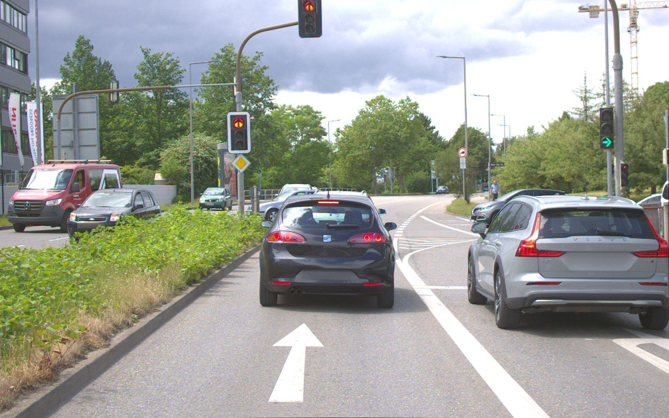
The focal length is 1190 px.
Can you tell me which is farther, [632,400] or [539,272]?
[539,272]

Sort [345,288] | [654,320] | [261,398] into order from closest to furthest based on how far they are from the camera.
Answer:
[261,398] < [654,320] < [345,288]

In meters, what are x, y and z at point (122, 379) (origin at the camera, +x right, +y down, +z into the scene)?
(-1.69, 1.40, 9.61)

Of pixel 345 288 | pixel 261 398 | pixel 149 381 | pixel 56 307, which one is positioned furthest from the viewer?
pixel 345 288

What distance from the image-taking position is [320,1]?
32258mm

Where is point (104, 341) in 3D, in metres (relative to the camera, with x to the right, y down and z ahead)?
(-1.99, 1.19, 10.44)

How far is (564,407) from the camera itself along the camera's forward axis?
8705 millimetres

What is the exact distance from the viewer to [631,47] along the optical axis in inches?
914

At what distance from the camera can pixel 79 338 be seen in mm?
10074

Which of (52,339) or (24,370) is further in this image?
(52,339)

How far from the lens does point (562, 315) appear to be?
12.7m

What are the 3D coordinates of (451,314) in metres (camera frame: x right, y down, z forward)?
(1.50, 1.37, 15.05)

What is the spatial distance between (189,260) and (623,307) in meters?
7.79

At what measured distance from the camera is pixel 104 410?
839 cm

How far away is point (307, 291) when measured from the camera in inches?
578

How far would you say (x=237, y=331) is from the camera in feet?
43.0

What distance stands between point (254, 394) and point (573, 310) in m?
4.15

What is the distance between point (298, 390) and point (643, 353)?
3920 mm

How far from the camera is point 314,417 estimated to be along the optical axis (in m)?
8.19

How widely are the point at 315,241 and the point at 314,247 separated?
0.09 m

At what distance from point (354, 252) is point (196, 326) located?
226 cm

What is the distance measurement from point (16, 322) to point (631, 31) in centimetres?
1692

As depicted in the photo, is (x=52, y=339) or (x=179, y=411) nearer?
(x=179, y=411)
